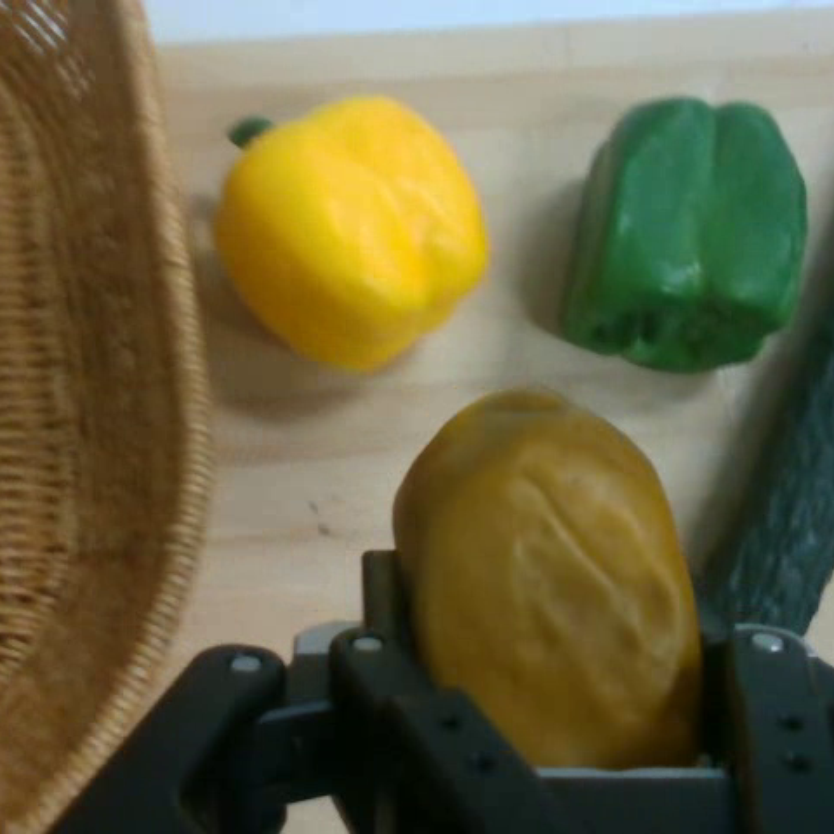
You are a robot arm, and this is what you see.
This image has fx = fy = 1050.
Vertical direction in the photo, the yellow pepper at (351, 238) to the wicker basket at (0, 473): down.
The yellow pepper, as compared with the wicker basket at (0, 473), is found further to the right in the image.
